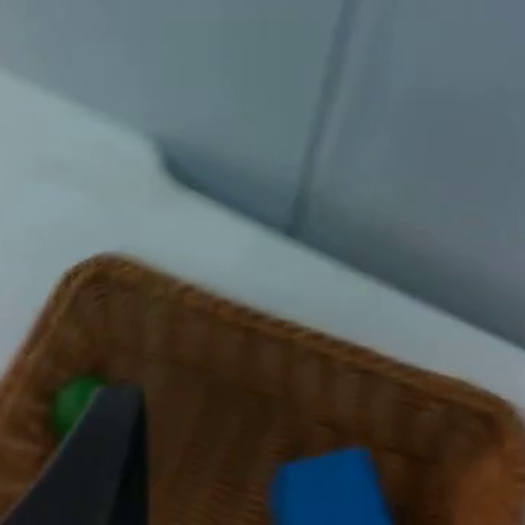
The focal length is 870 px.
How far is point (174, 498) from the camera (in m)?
0.52
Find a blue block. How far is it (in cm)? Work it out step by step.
Pixel: (332, 488)
Endpoints: (271, 486), (379, 486)
Span in pixels = 379 - 271 = 108 px
Actual span ≈ 5.7 cm
Distance from the camera = focal length * actual span / span in pixels = 870 * 5.7 / 108 = 45.9 cm
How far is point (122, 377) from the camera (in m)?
0.56
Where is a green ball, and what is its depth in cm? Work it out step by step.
Pixel: (69, 403)
Endpoints: (53, 427), (89, 376)
Span in pixels = sqrt((89 - 53)^2 + (427 - 376)^2) = 62 px
Actual span ≈ 3.5 cm
Distance from the camera = focal length * actual span / span in pixels = 870 * 3.5 / 62 = 49.1 cm
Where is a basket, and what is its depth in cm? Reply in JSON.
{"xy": [251, 392], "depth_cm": 56.0}
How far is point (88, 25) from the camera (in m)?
0.64
